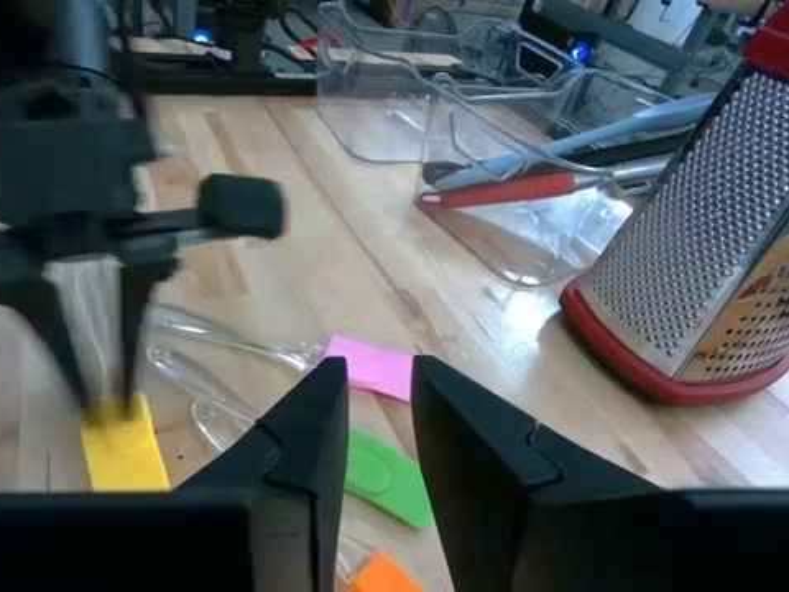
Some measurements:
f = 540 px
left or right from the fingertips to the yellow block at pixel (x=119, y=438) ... Left
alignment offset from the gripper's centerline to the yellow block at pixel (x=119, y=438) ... 11 cm left, 9 cm down
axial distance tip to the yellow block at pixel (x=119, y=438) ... 11 cm
